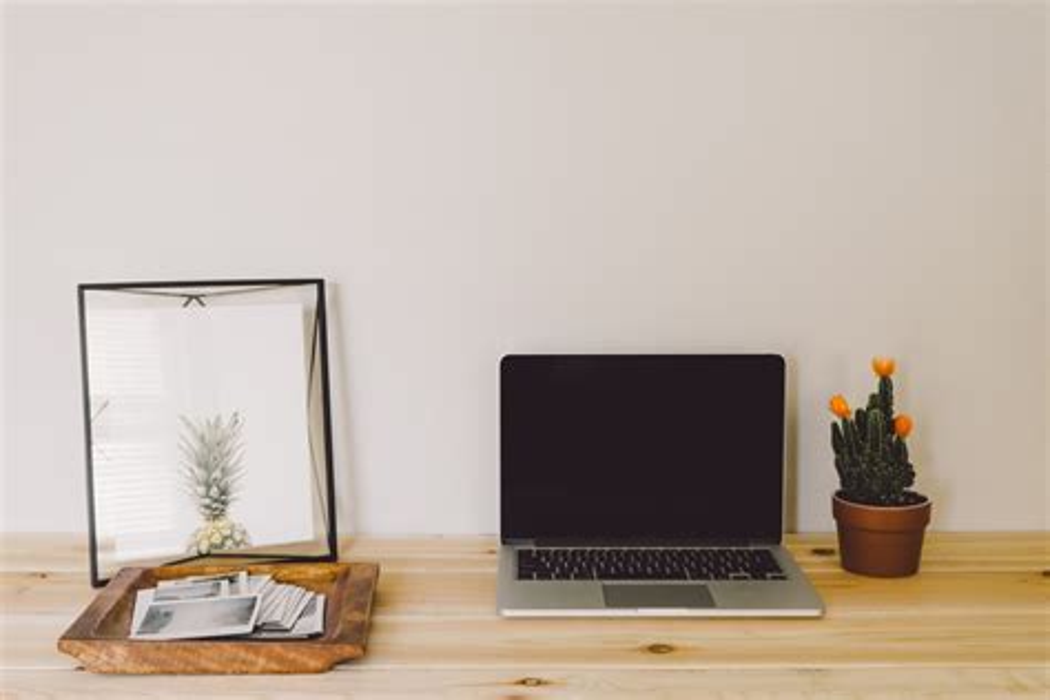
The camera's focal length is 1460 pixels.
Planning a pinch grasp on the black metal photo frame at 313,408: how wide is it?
30cm
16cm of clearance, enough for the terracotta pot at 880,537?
yes
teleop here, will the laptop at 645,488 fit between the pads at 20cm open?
no
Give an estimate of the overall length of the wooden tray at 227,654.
29cm
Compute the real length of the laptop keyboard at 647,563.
28cm
